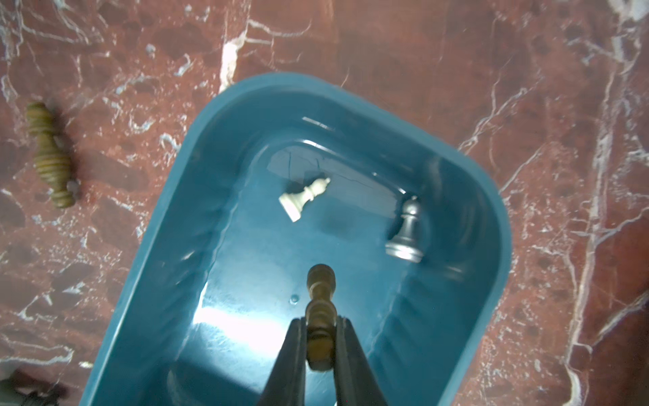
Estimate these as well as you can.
What's the camera's distance to pixel (212, 79) (cm)? Return JSON.
Answer:
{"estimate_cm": 16.5}
Pixel (514, 222) is how far from the camera (cm)? Return JSON.
Answer:
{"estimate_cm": 17.7}
i need the depth for pixel (160, 146)
In cm, please. Return JSON.
Answer:
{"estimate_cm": 16.8}
Give the 3D distance separating pixel (165, 16) and pixel (514, 222). In cm, please. Return JSON.
Answer:
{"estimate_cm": 29.6}
